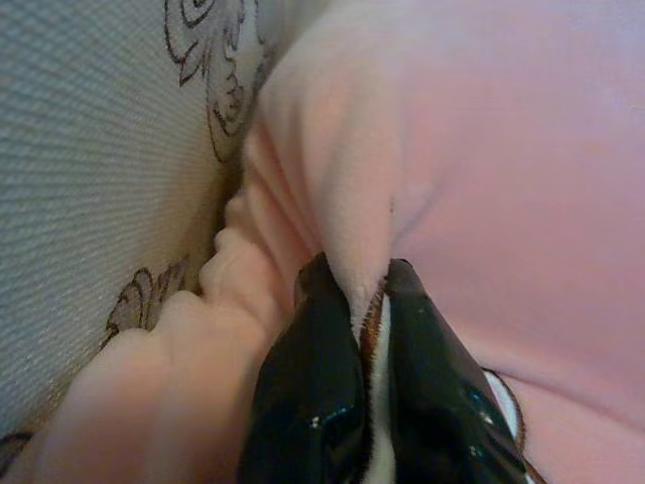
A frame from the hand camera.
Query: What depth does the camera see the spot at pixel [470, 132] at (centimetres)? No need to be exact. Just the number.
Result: 11
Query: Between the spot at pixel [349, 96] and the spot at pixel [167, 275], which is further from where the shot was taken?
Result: spot at pixel [167, 275]
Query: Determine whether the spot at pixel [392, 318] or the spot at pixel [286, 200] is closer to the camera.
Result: spot at pixel [392, 318]
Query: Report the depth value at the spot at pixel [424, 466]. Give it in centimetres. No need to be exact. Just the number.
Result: 6
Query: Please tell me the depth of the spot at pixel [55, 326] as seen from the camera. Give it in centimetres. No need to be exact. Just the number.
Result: 9
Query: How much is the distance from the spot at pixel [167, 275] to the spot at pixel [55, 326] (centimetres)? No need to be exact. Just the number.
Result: 5
